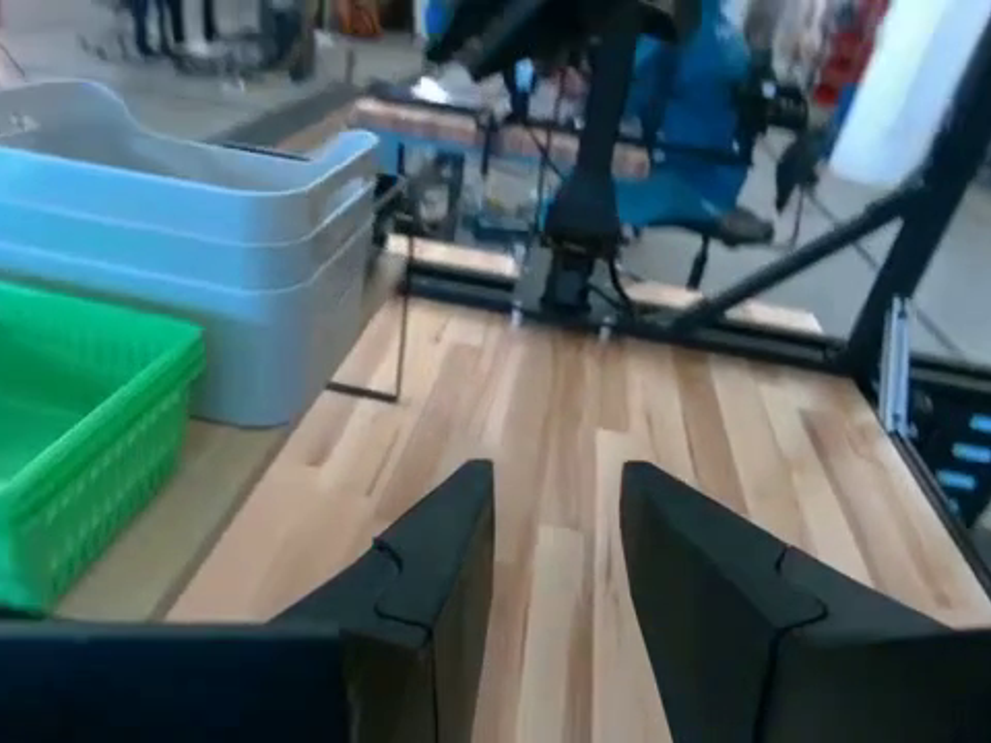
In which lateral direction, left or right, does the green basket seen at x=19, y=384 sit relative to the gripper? left
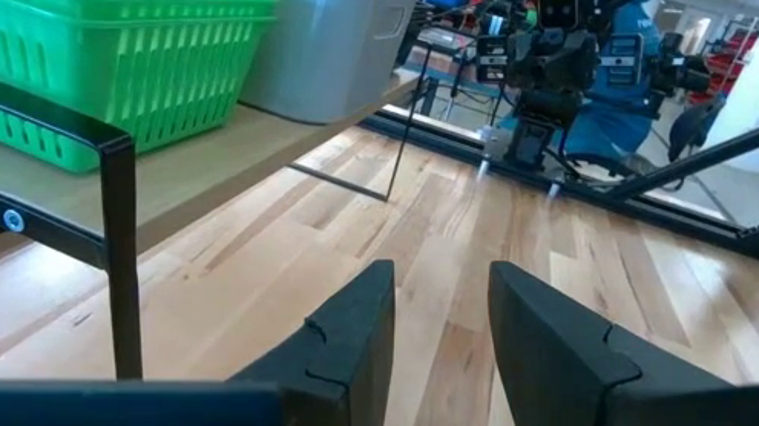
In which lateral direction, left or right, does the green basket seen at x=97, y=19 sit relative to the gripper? left
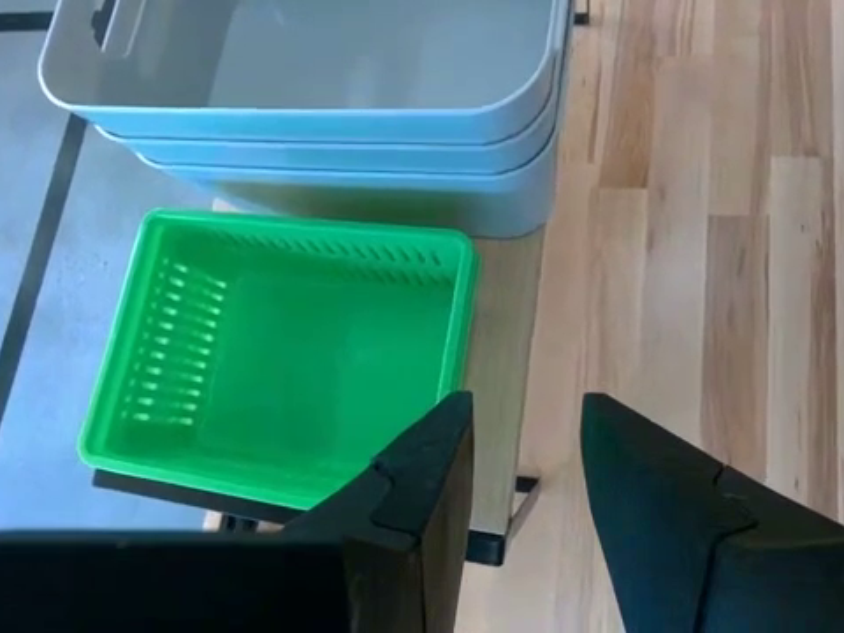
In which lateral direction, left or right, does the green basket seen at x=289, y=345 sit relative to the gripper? left
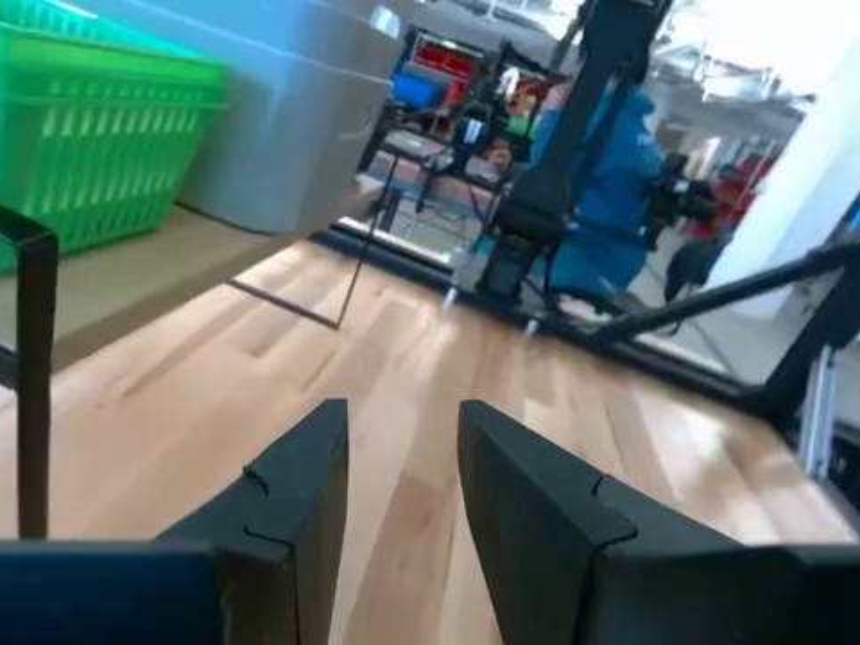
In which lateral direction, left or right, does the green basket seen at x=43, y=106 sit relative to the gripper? left
